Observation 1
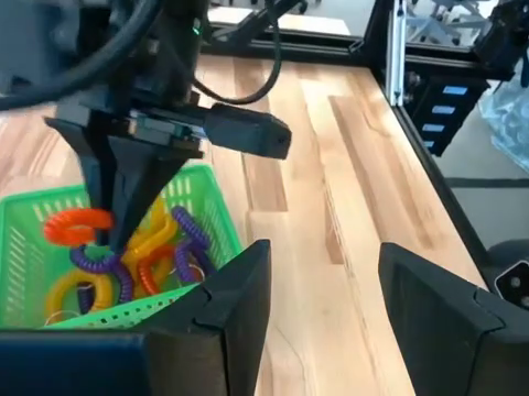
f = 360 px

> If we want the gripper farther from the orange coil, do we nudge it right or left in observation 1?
Right.
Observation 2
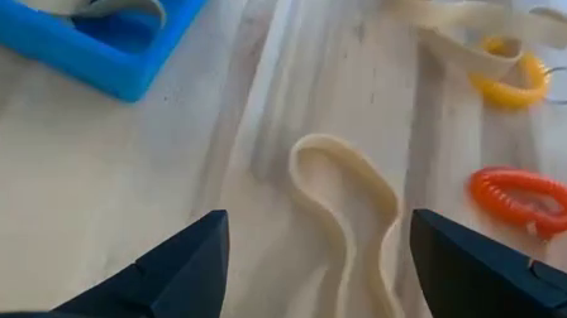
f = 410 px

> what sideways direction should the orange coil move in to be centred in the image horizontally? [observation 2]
Left.
